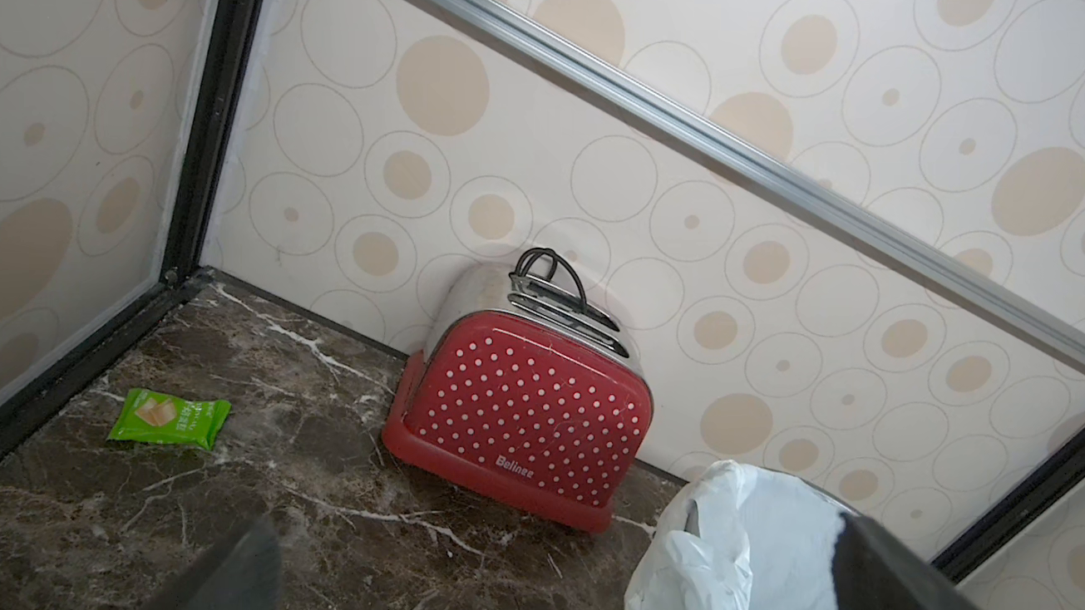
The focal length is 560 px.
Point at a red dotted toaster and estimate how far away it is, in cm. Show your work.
Location: (520, 415)
Edge pixels: (428, 336), (649, 424)
Size in pixels = sqrt((649 - 428)**2 + (424 - 336)**2) = 238 px
Real size ~ 25.2 cm
Depth = focal length * real size / size in pixels = 560 * 25.2 / 238 = 59.3 cm
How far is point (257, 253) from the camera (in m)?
0.719
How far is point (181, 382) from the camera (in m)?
0.553
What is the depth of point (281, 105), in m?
0.645
